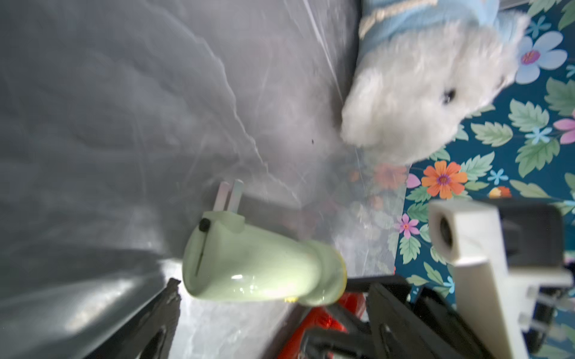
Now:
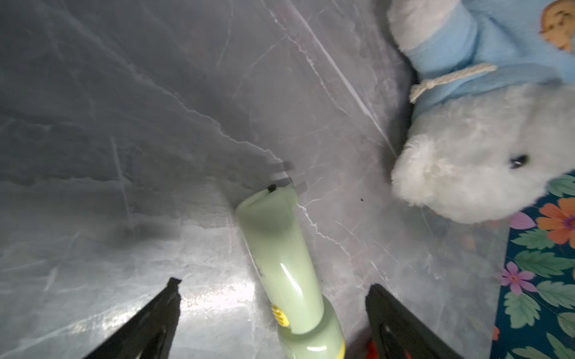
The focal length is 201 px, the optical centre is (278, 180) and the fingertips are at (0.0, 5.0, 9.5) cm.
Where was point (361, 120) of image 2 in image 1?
[313, 46]
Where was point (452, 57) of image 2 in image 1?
out of view
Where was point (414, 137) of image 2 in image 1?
[365, 70]
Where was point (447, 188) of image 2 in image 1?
[391, 125]
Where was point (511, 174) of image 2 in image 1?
[443, 107]
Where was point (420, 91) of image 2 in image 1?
[370, 23]
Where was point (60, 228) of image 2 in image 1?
out of view
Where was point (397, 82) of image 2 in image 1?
[346, 16]
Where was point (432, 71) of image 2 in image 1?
[382, 1]
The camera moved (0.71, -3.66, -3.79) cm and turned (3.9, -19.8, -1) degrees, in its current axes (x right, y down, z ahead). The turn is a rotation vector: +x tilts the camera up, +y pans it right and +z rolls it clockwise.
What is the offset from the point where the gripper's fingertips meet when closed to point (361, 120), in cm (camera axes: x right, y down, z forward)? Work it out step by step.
Match in image 1: (313, 46)
Lens distortion: small
With the camera's turn undone = (313, 46) rotated by (-3.9, 19.8, 1) degrees = (392, 50)
Parallax in y = 50 - 120 = -70 px
Pixels from centre = 50 - 180 = -130 px
Depth = (focal length * move down - pixels from centre * move ahead) / parallax = (201 * (-3.66) - (-130) * (-3.79)) / (-70) = (-735.66 - 492.7) / (-70) = -1228.36 / (-70) = 17.5 cm
Right of the camera: about 7.3 cm
Down from the camera: about -5.0 cm
Offset = (right, down, depth) - fingertips = (7.3, -5.0, 17.5) - (0.0, 5.0, 9.5) = (7.3, -10.0, 8.0) cm
Between the fingers? no
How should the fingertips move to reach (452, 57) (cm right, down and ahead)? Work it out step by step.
Match in image 1: out of view, so can't triangulate
Depth by eye: about 15.8 cm
Right of the camera: about 13.8 cm
Down from the camera: about -9.1 cm
Offset = (right, down, depth) - fingertips = (13.8, -9.1, 15.8) - (0.0, 5.0, 9.5) = (13.8, -14.1, 6.3) cm
Between the fingers? no
